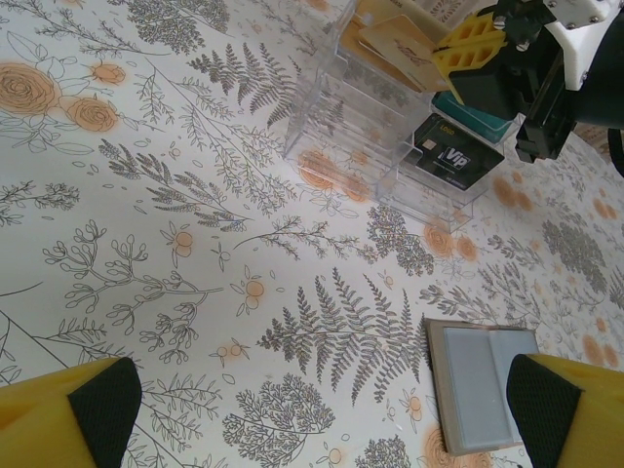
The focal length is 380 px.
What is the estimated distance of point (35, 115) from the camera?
0.233 m

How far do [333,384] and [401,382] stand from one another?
0.205 feet

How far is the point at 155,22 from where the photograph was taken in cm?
30.9

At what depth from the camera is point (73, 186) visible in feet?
0.749

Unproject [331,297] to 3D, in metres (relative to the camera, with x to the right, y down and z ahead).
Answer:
(0.012, 0.049, 0.293)

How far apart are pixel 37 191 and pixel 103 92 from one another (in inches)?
3.46

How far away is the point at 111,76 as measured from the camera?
0.270m

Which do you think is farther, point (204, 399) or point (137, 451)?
point (204, 399)

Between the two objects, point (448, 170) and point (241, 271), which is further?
point (448, 170)

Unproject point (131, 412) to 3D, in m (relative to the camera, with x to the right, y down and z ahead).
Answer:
(-0.044, 0.043, 0.091)

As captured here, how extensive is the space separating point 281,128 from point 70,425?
29.6cm

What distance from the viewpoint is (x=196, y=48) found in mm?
321

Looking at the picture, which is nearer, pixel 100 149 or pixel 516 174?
pixel 100 149

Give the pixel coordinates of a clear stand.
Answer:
[370,116]

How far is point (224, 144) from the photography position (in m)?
0.298

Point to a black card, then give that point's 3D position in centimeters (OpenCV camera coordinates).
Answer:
(453, 156), at (13.1, -7.4, 35.7)

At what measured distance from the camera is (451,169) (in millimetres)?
368

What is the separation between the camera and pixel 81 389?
73mm

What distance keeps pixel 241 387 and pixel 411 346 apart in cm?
15.0
